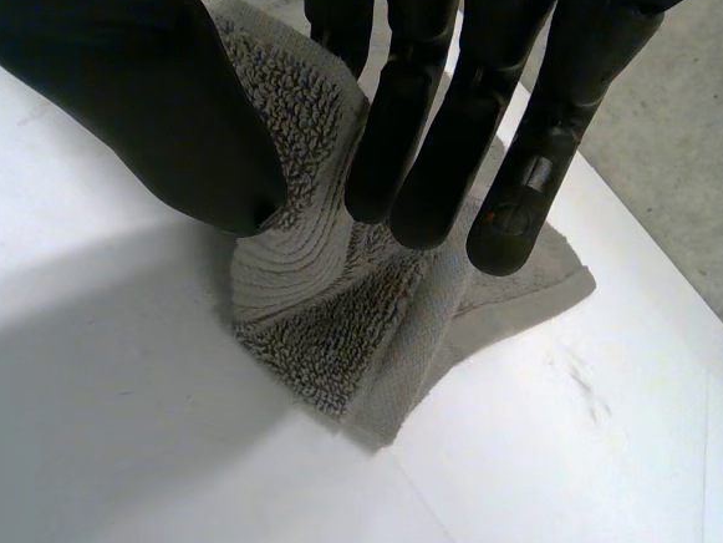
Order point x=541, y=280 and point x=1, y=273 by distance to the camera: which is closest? point x=1, y=273
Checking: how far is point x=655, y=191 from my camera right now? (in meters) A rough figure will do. 0.59 m
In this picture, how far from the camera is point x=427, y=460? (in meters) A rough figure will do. 0.20 m
